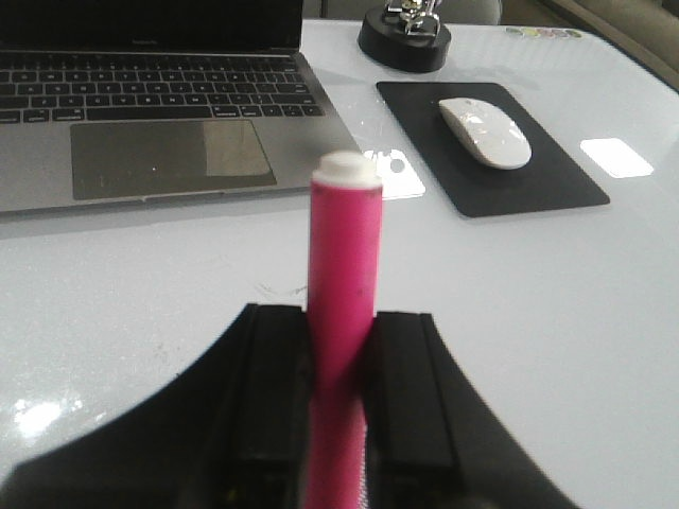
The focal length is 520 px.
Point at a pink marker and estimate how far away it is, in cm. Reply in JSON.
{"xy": [345, 185], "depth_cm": 9.4}
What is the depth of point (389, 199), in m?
0.42
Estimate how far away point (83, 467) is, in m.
0.07
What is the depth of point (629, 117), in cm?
61.5
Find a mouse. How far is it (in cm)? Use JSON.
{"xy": [486, 132], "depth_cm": 47.9}
